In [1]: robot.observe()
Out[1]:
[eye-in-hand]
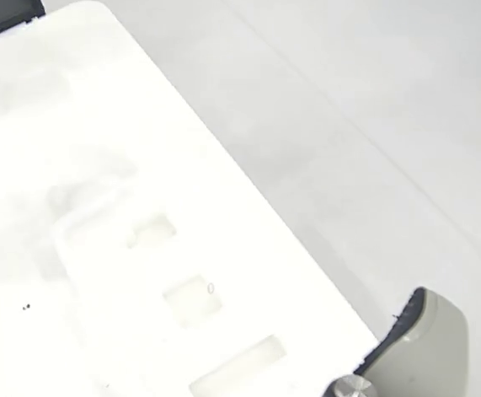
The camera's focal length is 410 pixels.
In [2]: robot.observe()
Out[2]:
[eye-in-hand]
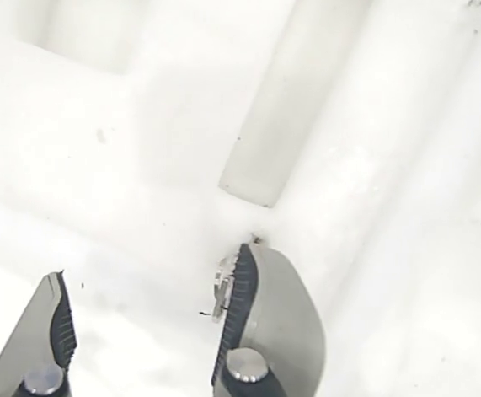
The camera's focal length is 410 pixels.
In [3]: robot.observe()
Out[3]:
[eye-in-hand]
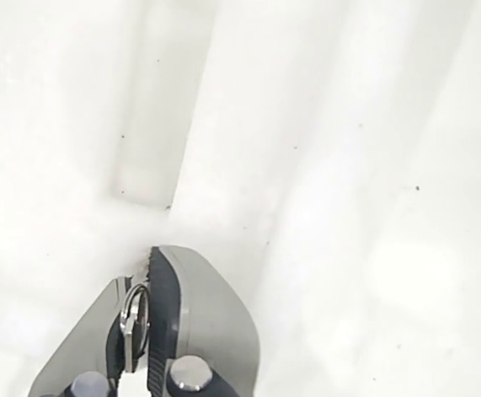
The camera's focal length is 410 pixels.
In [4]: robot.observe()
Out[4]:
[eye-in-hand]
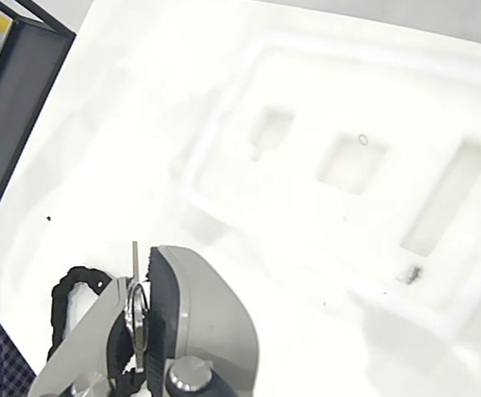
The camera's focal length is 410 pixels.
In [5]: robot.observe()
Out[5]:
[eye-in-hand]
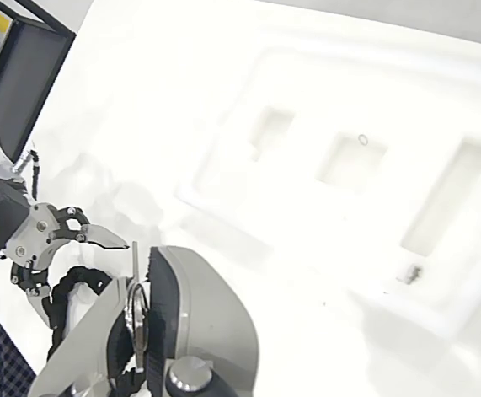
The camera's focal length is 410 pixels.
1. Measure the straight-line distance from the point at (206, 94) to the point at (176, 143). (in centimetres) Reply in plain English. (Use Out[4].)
Between the point at (206, 94) and the point at (176, 143), the distance is 6.9 centimetres.
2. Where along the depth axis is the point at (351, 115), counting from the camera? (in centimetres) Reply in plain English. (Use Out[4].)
Along the camera's viewing axis, the point at (351, 115) is 42.1 centimetres out.
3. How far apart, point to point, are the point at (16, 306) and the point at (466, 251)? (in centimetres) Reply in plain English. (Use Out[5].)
The distance from the point at (16, 306) to the point at (466, 251) is 61.9 centimetres.
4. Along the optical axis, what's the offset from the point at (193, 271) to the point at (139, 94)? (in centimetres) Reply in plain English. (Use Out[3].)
The point at (139, 94) sits deeper in the scene than the point at (193, 271), by 4.7 centimetres.
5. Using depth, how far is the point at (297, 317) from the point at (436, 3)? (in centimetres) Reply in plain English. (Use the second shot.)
The real-world distance between the point at (297, 317) and the point at (436, 3) is approximately 12.7 centimetres.
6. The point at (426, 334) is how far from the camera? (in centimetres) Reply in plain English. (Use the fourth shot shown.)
The distance from the camera to the point at (426, 334) is 36.0 centimetres.
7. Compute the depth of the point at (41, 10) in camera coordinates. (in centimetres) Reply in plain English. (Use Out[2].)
Measured from the camera, the point at (41, 10) is 16.9 centimetres away.
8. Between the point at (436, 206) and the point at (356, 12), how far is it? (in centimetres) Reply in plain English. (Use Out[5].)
As the crow flies, the point at (356, 12) to the point at (436, 206) is 90.5 centimetres.
